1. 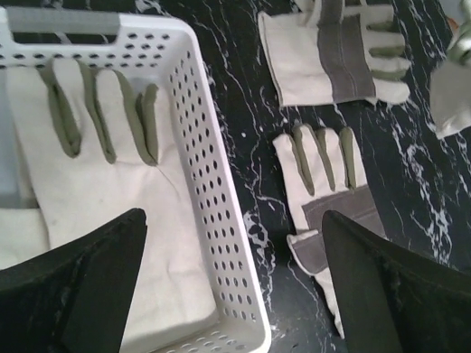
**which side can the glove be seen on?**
left

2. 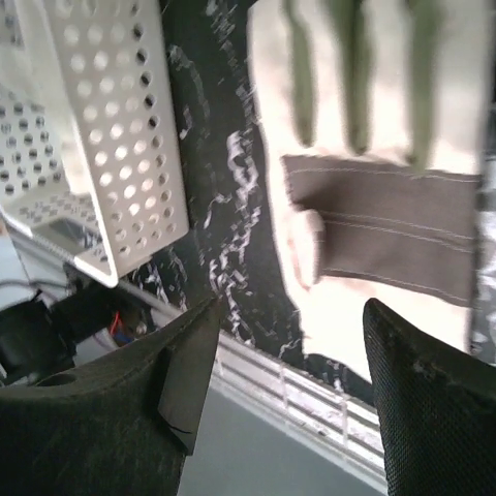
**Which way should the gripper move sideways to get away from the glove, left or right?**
left

